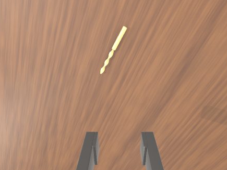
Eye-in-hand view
For the spot at x=68, y=86 and the spot at x=200, y=63, whose distance to the camera is larger? the spot at x=68, y=86
From this vantage point, how far off is the spot at x=219, y=49? Looks like 17.7 centimetres.
How much distance separates the camera from the spot at x=27, y=7? Depth: 19.9 centimetres.
What depth would a depth sensor at the camera report for the spot at x=150, y=81? Maybe 20.8 centimetres.
If I'm looking through this camera, how far away is the spot at x=213, y=107? I'd estimate 20.7 centimetres.
distance camera the spot at x=131, y=37 19.0 centimetres.
